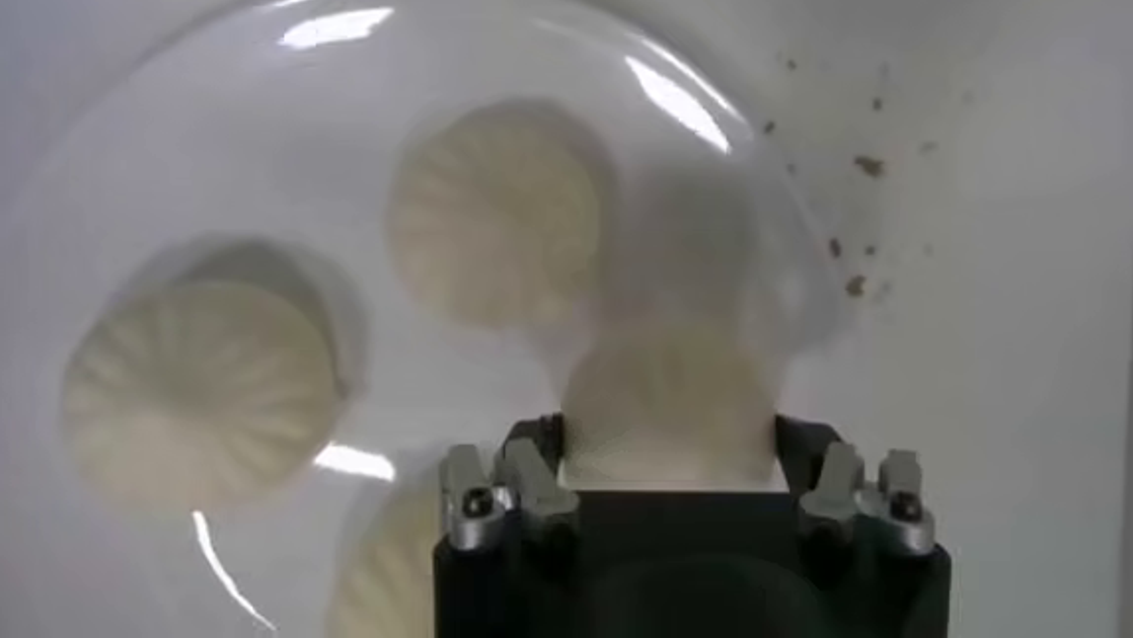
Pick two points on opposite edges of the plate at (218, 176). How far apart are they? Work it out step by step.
Physical size: about 17.8 cm
Opposite edges: (196, 32), (434, 464)
Apparent size = sqrt((434 - 196)^2 + (464 - 32)^2) = 493 px
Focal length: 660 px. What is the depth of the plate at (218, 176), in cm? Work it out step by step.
Distance from the camera = focal length * physical size / apparent size = 660 * 17.8 / 493 = 23.8 cm
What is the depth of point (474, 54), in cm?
25.4
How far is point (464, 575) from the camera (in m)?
0.14
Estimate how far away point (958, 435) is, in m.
0.30
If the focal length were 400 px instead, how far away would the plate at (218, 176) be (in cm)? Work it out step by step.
Distance from the camera = focal length * physical size / apparent size = 400 * 17.8 / 493 = 14.4 cm
